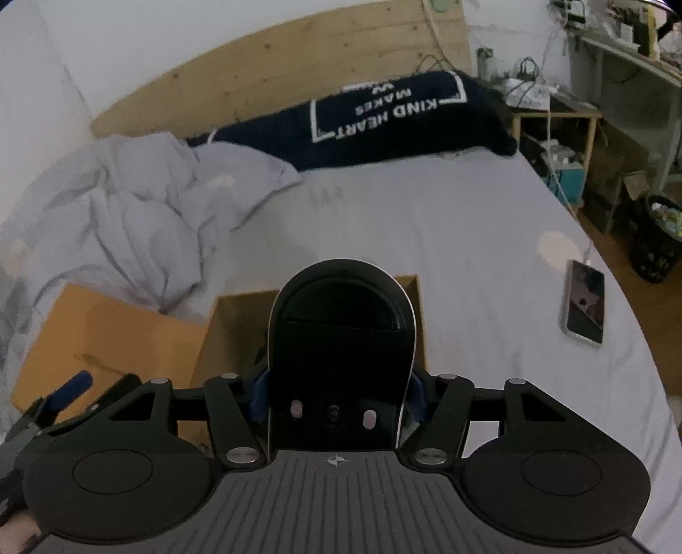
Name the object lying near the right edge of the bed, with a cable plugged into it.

It is a phone.

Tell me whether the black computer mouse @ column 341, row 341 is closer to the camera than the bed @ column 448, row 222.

Yes

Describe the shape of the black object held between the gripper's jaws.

An elongated oval

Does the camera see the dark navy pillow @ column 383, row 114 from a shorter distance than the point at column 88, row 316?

No

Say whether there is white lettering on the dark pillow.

Yes, there is

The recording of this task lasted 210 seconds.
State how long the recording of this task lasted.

The recording lasted 210 seconds.

